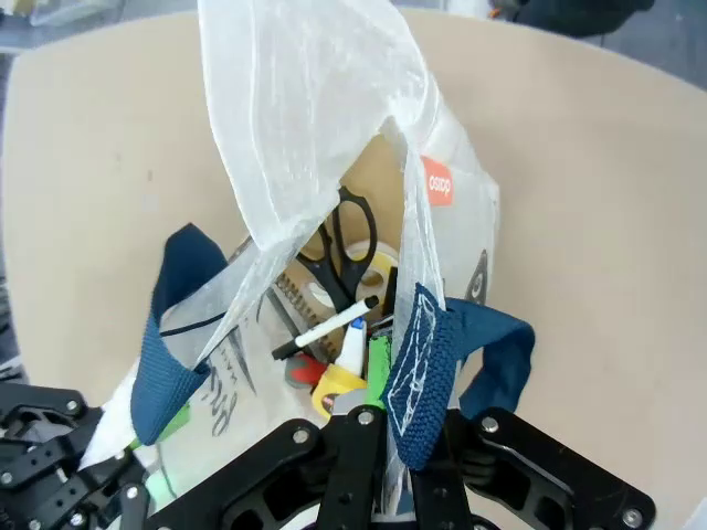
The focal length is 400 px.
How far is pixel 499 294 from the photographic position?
1.167ft

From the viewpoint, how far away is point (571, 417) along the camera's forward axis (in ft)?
1.169

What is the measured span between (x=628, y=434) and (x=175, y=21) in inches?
28.50

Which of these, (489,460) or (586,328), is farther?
(586,328)

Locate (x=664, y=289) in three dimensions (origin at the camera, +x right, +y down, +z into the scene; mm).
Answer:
(311, 12, 309)

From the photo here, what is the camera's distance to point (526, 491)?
0.267ft

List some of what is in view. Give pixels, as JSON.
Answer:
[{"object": "pen", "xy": [326, 329]}]

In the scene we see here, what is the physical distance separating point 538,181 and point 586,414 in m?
0.243

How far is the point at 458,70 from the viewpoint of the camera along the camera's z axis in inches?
13.00

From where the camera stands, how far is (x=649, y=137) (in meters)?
0.287

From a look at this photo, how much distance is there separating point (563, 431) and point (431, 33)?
420 millimetres

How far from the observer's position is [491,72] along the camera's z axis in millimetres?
321

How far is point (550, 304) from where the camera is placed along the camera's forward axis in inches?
13.56

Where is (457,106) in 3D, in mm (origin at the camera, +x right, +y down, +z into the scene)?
(101, -157, 338)

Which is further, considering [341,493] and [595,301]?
[595,301]

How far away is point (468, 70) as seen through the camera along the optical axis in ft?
1.073

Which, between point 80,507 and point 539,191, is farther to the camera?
point 539,191

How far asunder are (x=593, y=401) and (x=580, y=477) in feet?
1.156
